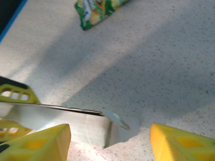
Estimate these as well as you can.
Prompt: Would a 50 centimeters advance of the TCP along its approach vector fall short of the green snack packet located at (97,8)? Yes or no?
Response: no

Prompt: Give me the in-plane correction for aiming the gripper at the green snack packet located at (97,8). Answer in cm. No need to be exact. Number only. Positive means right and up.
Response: (-3, +9)

